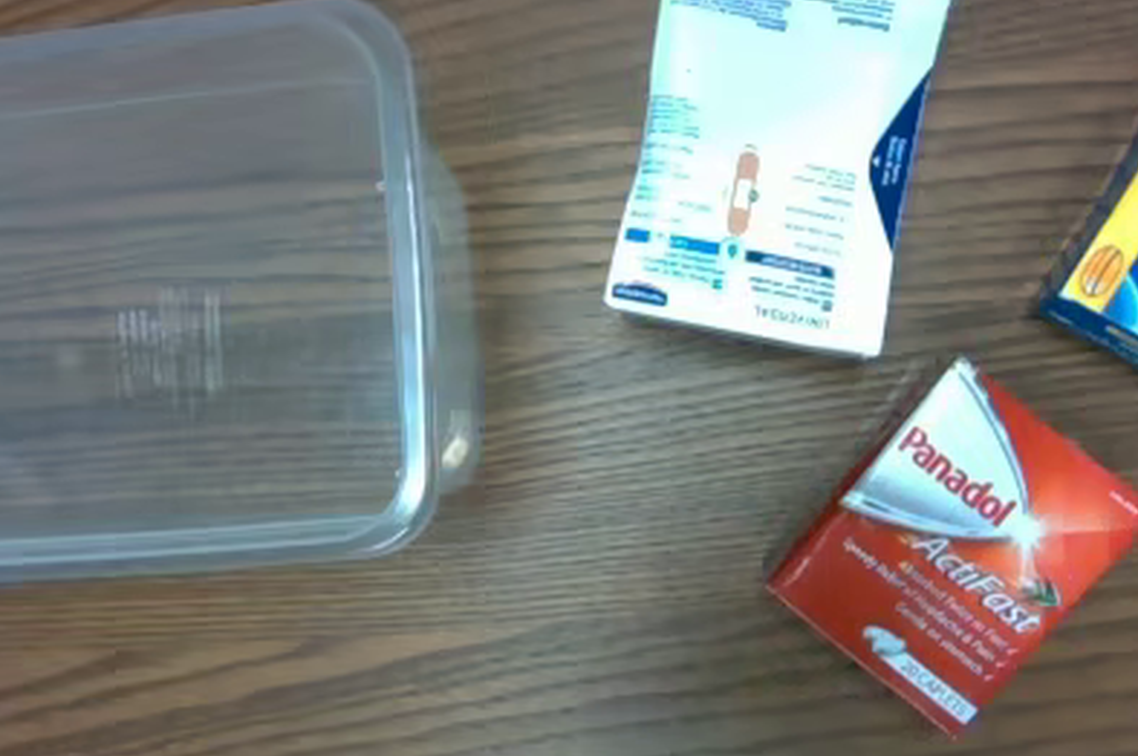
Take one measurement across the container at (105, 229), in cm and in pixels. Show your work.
Real size: about 13.4 cm
Edges: (34, 36), (71, 571)
Size in the image = sqrt((71 - 34)^2 + (571 - 36)^2) = 536 px
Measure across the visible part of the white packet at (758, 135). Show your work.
Real size: about 7.5 cm
Edges: (648, 115), (912, 164)
Size in the image = sqrt((912 - 648)^2 + (164 - 115)^2) = 269 px
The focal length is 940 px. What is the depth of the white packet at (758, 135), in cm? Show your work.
Depth = focal length * real size / size in the image = 940 * 7.5 / 269 = 26.2 cm
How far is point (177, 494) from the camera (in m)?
0.333
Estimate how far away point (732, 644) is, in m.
0.307
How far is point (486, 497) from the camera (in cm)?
31.7
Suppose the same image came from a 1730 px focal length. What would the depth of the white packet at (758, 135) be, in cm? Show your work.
Depth = focal length * real size / size in the image = 1730 * 7.5 / 269 = 48.2 cm
